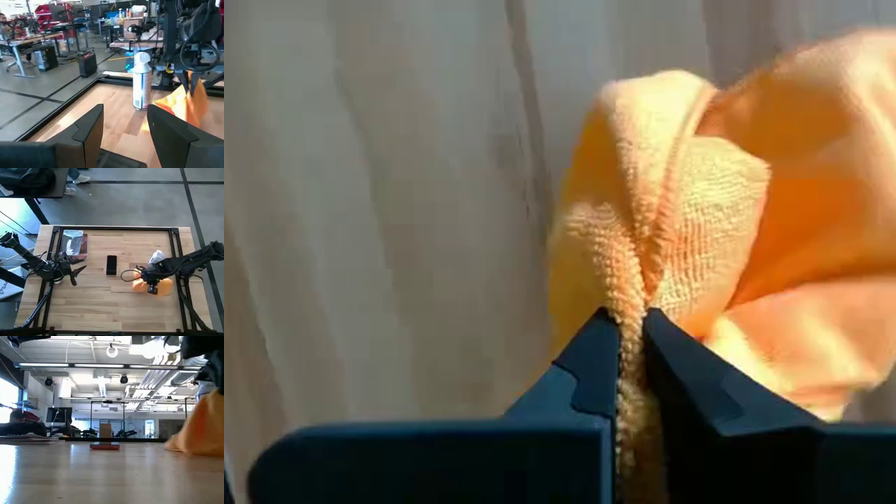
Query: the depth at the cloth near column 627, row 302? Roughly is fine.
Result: 10 cm.
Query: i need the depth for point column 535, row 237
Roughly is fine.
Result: 23 cm.
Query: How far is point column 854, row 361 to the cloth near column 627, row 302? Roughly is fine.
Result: 9 cm.
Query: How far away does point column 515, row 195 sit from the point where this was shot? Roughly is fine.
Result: 22 cm.
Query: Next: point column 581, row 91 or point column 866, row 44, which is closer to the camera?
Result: Point column 866, row 44.
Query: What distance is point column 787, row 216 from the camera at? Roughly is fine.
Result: 15 cm.
